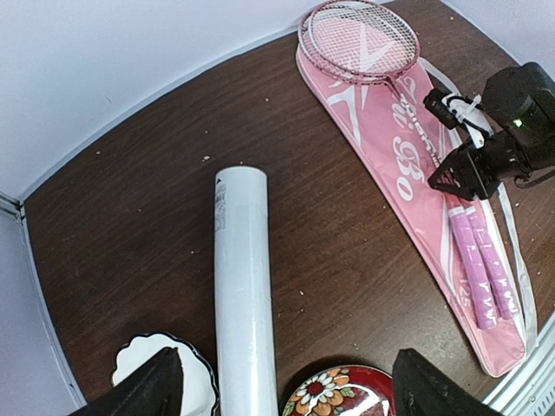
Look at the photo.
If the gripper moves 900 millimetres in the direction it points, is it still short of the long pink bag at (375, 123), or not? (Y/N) N
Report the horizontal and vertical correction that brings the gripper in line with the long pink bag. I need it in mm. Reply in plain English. You point straight at the long pink bag after moving 135 millimetres right and 44 millimetres up.
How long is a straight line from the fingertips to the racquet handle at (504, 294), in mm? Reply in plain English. Measured at the fingertips, my distance to the racquet handle at (504, 294) is 385 millimetres.
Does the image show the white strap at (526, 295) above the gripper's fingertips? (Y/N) Y.
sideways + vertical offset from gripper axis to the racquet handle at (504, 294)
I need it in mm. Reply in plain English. Aligning the claw with the racquet handle at (504, 294) in the gripper's own frame takes 304 millimetres right and 144 millimetres down.
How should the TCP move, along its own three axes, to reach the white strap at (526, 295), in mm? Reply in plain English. The fingertips will meet the white strap at (526, 295) after a gripper-frame move of 369 millimetres right, 160 millimetres down and 194 millimetres forward.
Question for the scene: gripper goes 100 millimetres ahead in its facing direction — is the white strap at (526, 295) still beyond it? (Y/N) Y
